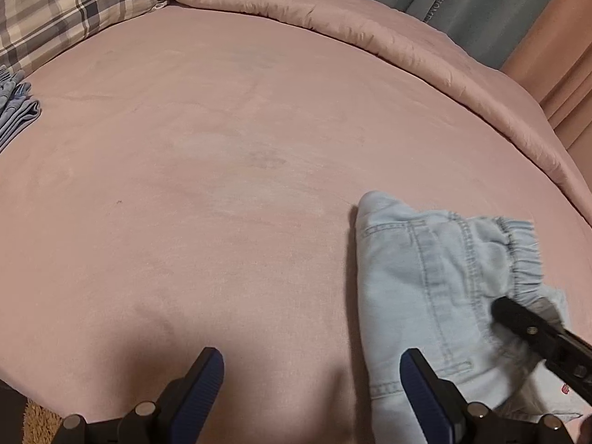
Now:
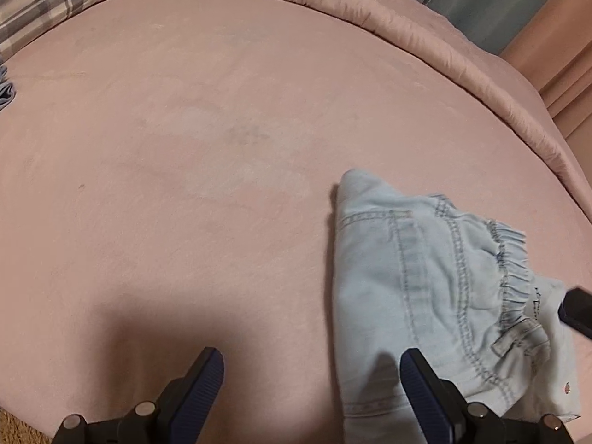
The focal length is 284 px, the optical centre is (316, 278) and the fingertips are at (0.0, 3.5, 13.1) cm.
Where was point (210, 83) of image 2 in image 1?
[229, 110]
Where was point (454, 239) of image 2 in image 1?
[465, 237]
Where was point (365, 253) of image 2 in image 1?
[390, 256]
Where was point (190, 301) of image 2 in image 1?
[223, 302]
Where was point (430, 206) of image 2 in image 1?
[442, 216]
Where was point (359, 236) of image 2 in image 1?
[384, 242]
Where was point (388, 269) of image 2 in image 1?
[410, 269]
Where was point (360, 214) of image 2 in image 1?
[383, 225]
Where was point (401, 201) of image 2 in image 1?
[416, 216]
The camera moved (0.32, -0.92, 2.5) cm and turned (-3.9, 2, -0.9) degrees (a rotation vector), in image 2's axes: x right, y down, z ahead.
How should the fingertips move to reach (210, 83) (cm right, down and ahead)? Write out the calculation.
In image 1: (229, 110)
Lens distortion: too large to triangulate
Depth ≈ 20.6 cm
Right of the camera ≈ -10.0 cm
Down from the camera ≈ -18.4 cm
Offset = (right, down, depth) − fingertips = (-10.0, -18.4, 20.6) − (0.0, 3.5, 13.1) = (-10.0, -21.9, 7.5) cm
Is that point where the fingertips would close? no
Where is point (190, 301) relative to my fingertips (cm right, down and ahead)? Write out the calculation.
In image 1: (223, 302)
Lens distortion: too large to triangulate
Depth ≈ 13.9 cm
Right of the camera ≈ -6.7 cm
Down from the camera ≈ 1.2 cm
Offset = (right, down, depth) − fingertips = (-6.7, 1.2, 13.9) − (0.0, 3.5, 13.1) = (-6.7, -2.3, 0.8) cm
Is that point where the fingertips would close? no
